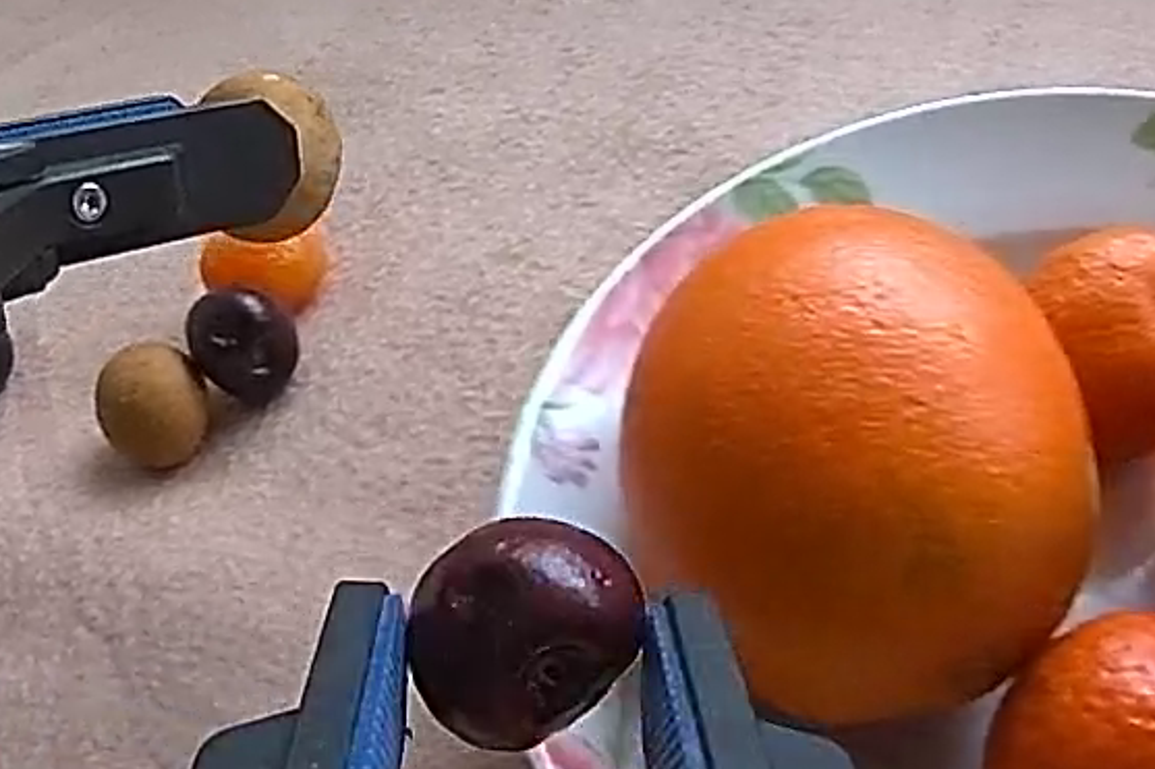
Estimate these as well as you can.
Ignore everything else; how wide is the round brown fruit @ column 527, row 608? Tell me briefly.
Answer: 24 millimeters, roughly.
